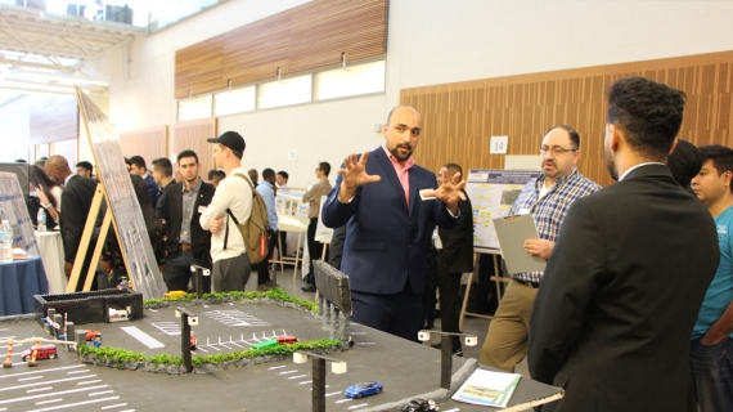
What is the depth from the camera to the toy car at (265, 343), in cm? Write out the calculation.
Edge pixels: (251, 346), (277, 341)
Physical size parallel to the image plane: about 7.8 cm
Size in the image = sqrt((277 - 251)^2 + (346 - 341)^2) = 26 px
Focal length: about 560 px
Distance = focal length * physical size / size in the image = 560 * 7.8 / 26 = 168.0 cm
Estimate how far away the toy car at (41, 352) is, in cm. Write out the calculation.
Edge pixels: (20, 354), (57, 350)
Physical size parallel to the image plane: about 10.3 cm
Size in the image = sqrt((57 - 20)^2 + (354 - 350)^2) = 37 px
Distance = focal length * physical size / size in the image = 560 * 10.3 / 37 = 155.9 cm
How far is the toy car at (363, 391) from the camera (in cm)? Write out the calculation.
Edge pixels: (345, 394), (382, 385)
Physical size parallel to the image plane: about 9.3 cm
Size in the image = sqrt((382 - 345)^2 + (394 - 385)^2) = 38 px
Distance = focal length * physical size / size in the image = 560 * 9.3 / 38 = 137.1 cm
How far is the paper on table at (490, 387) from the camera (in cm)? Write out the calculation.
Edge pixels: (451, 398), (520, 375)
Physical size parallel to the image plane: about 17.6 cm
Size in the image = sqrt((520 - 451)^2 + (398 - 375)^2) = 73 px
Distance = focal length * physical size / size in the image = 560 * 17.6 / 73 = 135.0 cm
